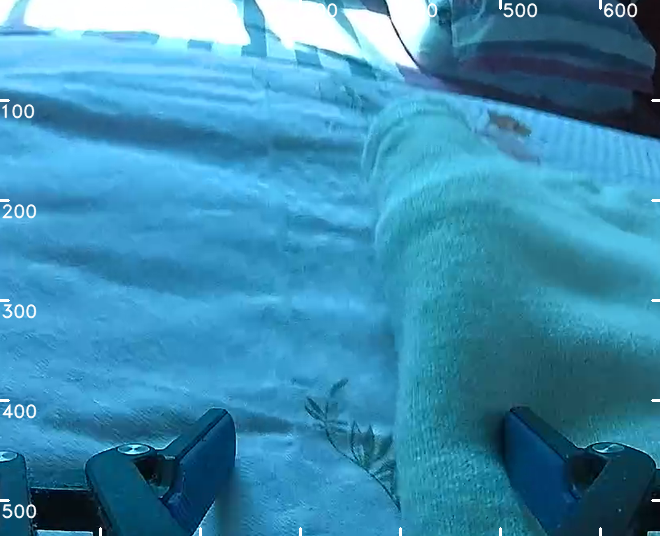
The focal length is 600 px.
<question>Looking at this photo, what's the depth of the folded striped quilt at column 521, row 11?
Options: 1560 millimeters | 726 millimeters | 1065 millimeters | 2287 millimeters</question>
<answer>1065 millimeters</answer>
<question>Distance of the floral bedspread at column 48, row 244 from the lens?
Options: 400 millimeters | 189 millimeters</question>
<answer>189 millimeters</answer>
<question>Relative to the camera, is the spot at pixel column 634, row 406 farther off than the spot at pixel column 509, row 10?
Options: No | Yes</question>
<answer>No</answer>
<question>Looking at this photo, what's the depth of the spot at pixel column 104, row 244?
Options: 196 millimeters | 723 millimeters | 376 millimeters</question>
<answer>196 millimeters</answer>
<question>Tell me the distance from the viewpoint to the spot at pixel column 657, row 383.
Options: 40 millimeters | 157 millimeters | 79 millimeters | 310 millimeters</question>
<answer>157 millimeters</answer>
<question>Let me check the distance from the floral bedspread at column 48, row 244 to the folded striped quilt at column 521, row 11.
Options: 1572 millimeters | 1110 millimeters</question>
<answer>1110 millimeters</answer>
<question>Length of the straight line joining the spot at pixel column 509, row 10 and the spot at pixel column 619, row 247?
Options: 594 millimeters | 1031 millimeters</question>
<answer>1031 millimeters</answer>
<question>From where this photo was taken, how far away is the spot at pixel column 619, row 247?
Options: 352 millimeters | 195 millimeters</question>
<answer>195 millimeters</answer>
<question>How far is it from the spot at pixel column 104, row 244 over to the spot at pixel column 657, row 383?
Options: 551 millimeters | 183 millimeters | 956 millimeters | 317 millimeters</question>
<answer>183 millimeters</answer>
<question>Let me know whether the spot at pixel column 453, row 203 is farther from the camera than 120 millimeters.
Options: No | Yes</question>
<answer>Yes</answer>
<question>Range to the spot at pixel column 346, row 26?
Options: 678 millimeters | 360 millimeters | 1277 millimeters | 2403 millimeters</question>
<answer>1277 millimeters</answer>
